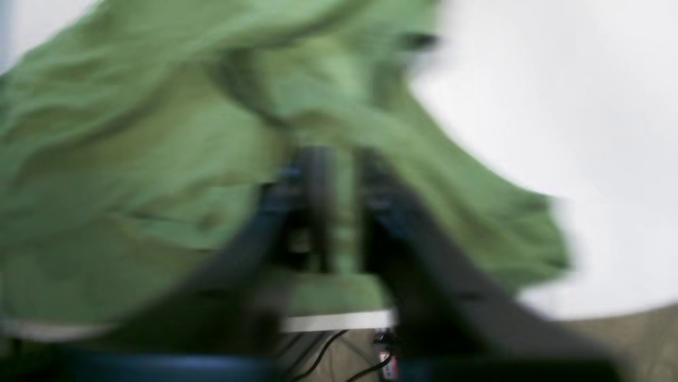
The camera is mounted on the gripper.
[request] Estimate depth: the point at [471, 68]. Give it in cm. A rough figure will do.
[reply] The camera is 18 centimetres from the point at [471, 68].
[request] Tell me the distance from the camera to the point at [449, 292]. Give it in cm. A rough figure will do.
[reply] 6 centimetres or so.
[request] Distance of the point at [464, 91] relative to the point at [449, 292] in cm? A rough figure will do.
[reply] Best guess: 16 centimetres.
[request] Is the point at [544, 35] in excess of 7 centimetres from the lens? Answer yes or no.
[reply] yes
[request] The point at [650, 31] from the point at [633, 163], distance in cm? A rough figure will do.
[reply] Around 7 centimetres.
